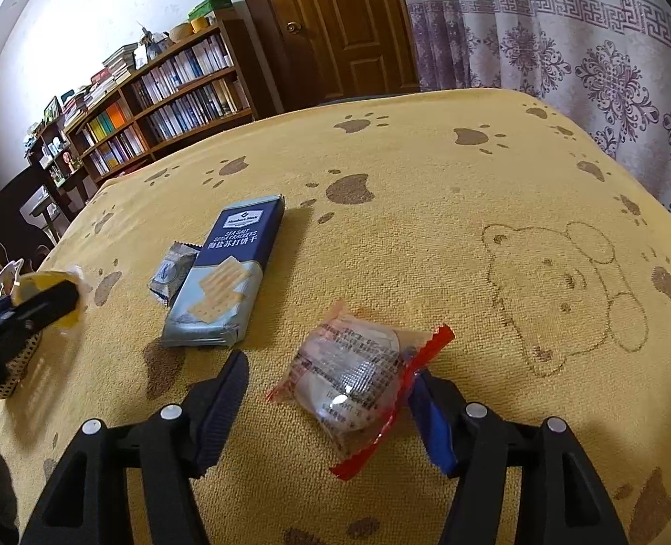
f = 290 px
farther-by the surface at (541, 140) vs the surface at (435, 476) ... 13.2 cm
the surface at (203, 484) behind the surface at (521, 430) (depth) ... 3.2 cm
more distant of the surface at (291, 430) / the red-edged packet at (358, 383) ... the surface at (291, 430)
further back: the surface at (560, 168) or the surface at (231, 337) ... the surface at (560, 168)
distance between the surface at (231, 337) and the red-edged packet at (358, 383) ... 7.8 cm
